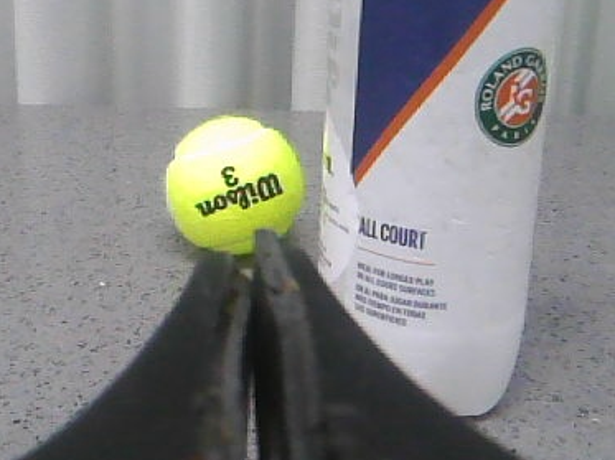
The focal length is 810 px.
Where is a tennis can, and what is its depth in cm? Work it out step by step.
Location: (445, 75)
Edge pixels: (328, 77), (547, 90)
Apparent span = √((547 − 328)² + (90 − 77)²) = 219 px
Real span ≈ 6.8 cm
Distance from the camera = focal length × real span ÷ apparent span = 810 × 6.8 ÷ 219 = 25.2 cm
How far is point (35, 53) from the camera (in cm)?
67.1
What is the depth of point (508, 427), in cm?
27.8
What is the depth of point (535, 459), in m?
0.26
